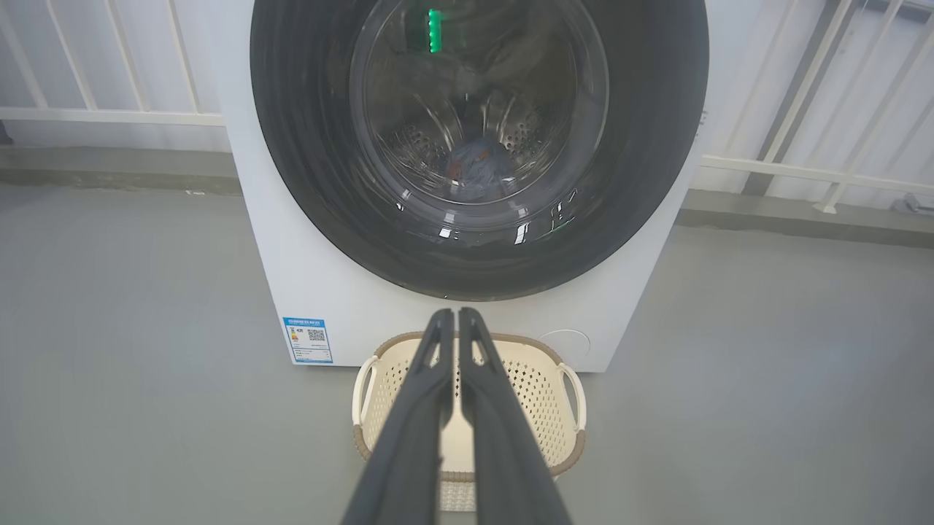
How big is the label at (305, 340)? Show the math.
Real size: about 6.8 cm
Edges: (289, 344), (327, 336)
Apparent size = sqrt((327 - 289)^2 + (344 - 336)^2) = 39 px
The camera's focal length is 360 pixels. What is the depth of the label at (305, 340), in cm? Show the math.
Depth = focal length * real size / apparent size = 360 * 6.8 / 39 = 62.8 cm
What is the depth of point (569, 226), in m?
0.45
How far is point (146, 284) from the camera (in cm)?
79.3
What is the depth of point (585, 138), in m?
0.44
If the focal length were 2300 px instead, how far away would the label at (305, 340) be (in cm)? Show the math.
Depth = focal length * real size / apparent size = 2300 * 6.8 / 39 = 401.0 cm
